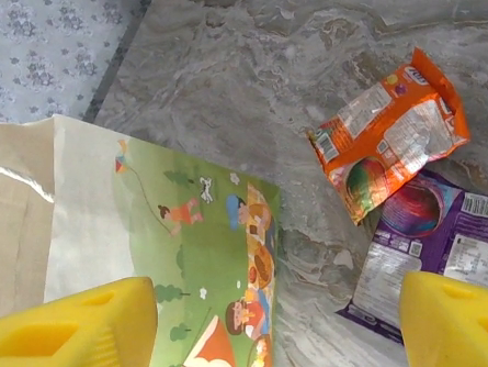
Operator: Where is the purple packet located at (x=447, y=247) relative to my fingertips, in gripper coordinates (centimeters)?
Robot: The TCP reaches the purple packet located at (x=447, y=247) after a tool-frame translation of 14.8 cm to the right, 17.1 cm down and 21.6 cm forward.
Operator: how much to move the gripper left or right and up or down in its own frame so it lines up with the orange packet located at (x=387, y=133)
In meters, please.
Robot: In gripper coordinates, pointing the fingers straight at the orange packet located at (x=387, y=133) calls for a shift of 0.113 m to the right and 0.110 m down.
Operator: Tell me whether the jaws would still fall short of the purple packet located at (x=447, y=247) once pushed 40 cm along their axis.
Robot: nope
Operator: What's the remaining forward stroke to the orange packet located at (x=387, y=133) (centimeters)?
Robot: In the pointing direction, the distance still to close between the jaws and the orange packet located at (x=387, y=133) is 31.4 cm.
